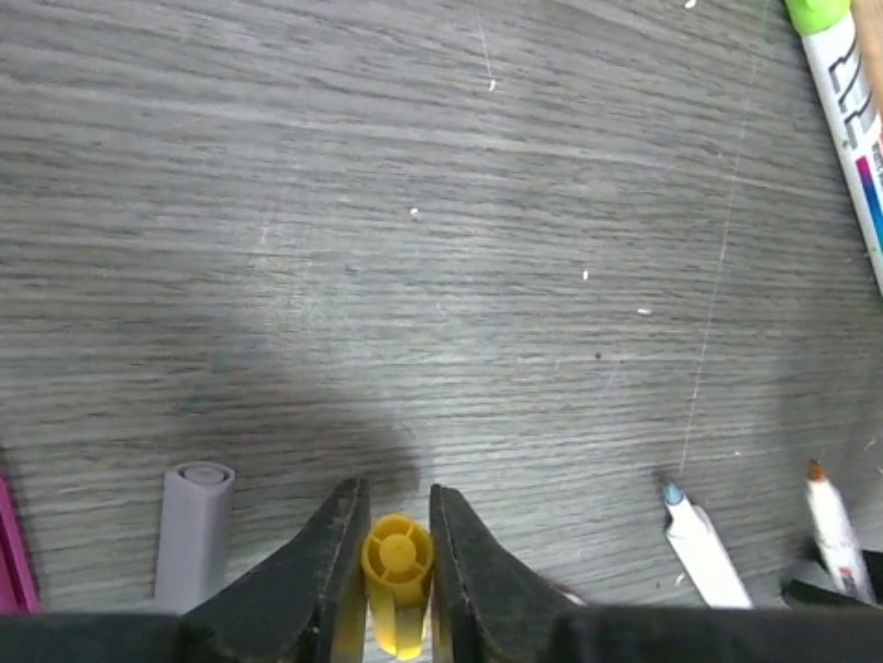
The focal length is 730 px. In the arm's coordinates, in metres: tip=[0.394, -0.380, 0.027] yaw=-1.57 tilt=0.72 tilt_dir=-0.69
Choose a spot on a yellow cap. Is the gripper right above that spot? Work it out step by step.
Yellow cap: at (398, 549)
Where the gripper would land: (381, 486)
Offset right in the picture ≈ -0.012 m, ignoring height (the point only appears right of the landing spot because of the viewpoint)
Offset up in the picture ≈ 0.004 m
Picture right, in the arm's axes = (cos(yaw), sin(yaw)) = (cos(-1.57), sin(-1.57)) = (0.001, -1.000)
Picture up, in the arm's axes = (-sin(yaw), cos(yaw)) = (1.000, 0.001)
Move = offset right × picture right + offset up × picture up = -0.012 × (0.001, -1.000) + 0.004 × (1.000, 0.001) = (0.004, 0.012) m
New position = tip + move = (0.394, -0.380) + (0.004, 0.012) = (0.398, -0.368) m
Length of the move = √(0.004² + 0.012²) = 0.013 m
Lined up (within 0.02 m)? 0.013 < 0.02, so yes
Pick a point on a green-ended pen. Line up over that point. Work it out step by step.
Green-ended pen: at (874, 198)
Where the gripper would land: (381, 486)
Offset right in the picture ≈ 0.134 m
Offset up in the picture ≈ 0.058 m
Picture right, in the arm's axes = (cos(yaw), sin(yaw)) = (cos(-1.57), sin(-1.57)) = (0.001, -1.000)
Picture up, in the arm's axes = (-sin(yaw), cos(yaw)) = (1.000, 0.001)
Move = offset right × picture right + offset up × picture up = 0.134 × (0.001, -1.000) + 0.058 × (1.000, 0.001) = (0.058, -0.134) m
New position = tip + move = (0.394, -0.380) + (0.058, -0.134) = (0.452, -0.514) m
Length of the move = √(0.058² + (-0.134)²) = 0.146 m
Lined up before the move (within 0.02 m)? 0.146 ≥ 0.02, so no
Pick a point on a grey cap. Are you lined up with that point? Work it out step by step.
Grey cap: at (196, 486)
Where the gripper would land: (381, 486)
Offset right in the picture ≈ -0.039 m
Offset up in the picture ≈ 0.012 m
Picture right, in the arm's axes = (cos(yaw), sin(yaw)) = (cos(-1.57), sin(-1.57)) = (0.001, -1.000)
Picture up, in the arm's axes = (-sin(yaw), cos(yaw)) = (1.000, 0.001)
Move = offset right × picture right + offset up × picture up = -0.039 × (0.001, -1.000) + 0.012 × (1.000, 0.001) = (0.012, 0.039) m
New position = tip + move = (0.394, -0.380) + (0.012, 0.039) = (0.406, -0.341) m
Length of the move = √(0.012² + 0.039²) = 0.041 m
Lined up (within 0.02 m)? 0.041 ≥ 0.02, so no
